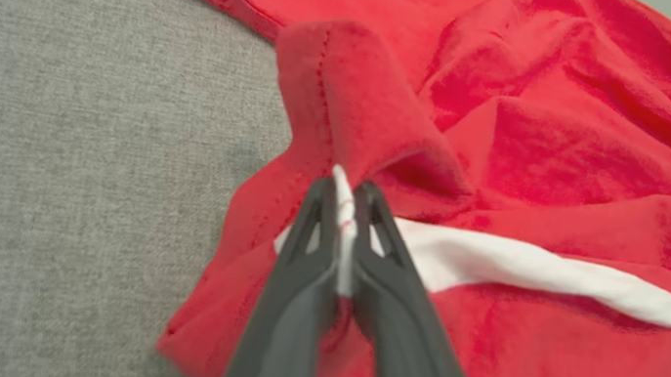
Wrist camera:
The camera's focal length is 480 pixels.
range to pixel column 54, row 372: 3.9 inches
pixel column 548, row 317 ↔ pixel column 553, row 236 distance: 1.1 inches
depth of pixel column 19, row 121: 4.6 inches
point-to-point distance pixel column 537, row 32–pixel column 568, row 105: 1.5 inches
